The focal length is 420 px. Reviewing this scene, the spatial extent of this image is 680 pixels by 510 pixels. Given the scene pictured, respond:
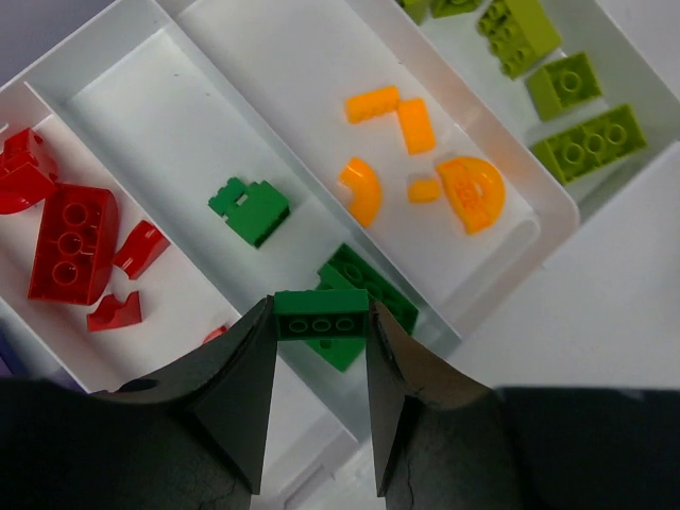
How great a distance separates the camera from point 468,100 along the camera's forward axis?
24.7 centimetres

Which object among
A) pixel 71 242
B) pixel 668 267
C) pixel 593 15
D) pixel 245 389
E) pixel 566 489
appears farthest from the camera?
pixel 668 267

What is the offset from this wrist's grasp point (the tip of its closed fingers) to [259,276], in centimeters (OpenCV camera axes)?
(-4.2, -0.6, 10.4)

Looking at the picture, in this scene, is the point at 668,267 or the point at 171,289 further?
the point at 668,267

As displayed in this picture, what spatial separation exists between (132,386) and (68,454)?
35 millimetres

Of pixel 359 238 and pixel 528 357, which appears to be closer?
pixel 359 238

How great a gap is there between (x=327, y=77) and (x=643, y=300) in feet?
0.854

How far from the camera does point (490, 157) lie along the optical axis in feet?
0.884

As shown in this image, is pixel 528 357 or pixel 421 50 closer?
pixel 421 50

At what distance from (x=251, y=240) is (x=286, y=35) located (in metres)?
0.139

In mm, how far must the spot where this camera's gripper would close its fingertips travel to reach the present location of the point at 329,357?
95

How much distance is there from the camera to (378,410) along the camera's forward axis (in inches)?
3.95

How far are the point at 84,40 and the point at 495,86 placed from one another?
0.822 ft

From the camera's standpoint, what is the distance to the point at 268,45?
0.860 feet

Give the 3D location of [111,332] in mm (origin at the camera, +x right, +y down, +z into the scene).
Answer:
(-133, 44, 242)

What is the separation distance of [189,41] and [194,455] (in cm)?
24.8

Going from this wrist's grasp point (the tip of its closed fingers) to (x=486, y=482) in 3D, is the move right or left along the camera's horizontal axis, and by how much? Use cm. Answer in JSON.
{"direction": "right", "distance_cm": 2.0}

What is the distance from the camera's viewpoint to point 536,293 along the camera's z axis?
274 mm

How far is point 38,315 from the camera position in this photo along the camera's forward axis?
217mm

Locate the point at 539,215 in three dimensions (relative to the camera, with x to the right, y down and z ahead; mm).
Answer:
(132, -28, 271)

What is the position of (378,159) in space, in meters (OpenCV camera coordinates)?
(0.026, -0.062, 0.264)

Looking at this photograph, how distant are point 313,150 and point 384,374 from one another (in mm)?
195

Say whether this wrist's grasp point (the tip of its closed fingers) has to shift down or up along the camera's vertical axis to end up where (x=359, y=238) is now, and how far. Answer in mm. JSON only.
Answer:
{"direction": "up", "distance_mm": 29}

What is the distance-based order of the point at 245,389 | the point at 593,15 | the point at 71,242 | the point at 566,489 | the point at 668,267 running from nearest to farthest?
the point at 566,489 → the point at 245,389 → the point at 71,242 → the point at 593,15 → the point at 668,267

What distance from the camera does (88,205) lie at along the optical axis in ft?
0.744

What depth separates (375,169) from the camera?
0.264 m

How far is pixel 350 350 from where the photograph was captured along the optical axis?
239mm
